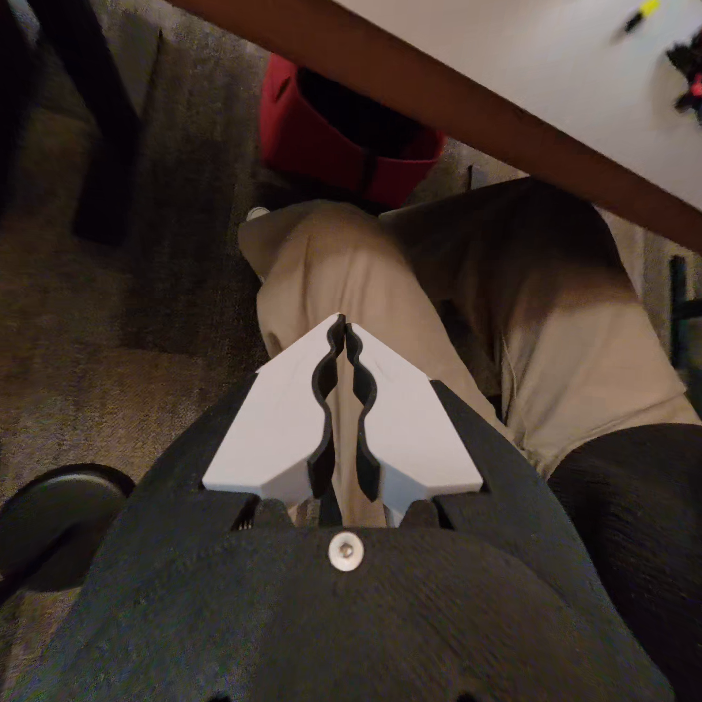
the point at (556,85) or the point at (468,304) nearer to camera
Use a full sentence.
=> Of the point at (556,85) and the point at (468,304), the shallower in depth is the point at (556,85).
Verify: the point at (665,605) has smaller depth from the camera than the point at (259,10). Answer yes or no.
=> no
i need the depth for the point at (421,263)
Answer in centimetres. Use a full sentence.
=> The camera is separated from the point at (421,263) by 45.9 centimetres.
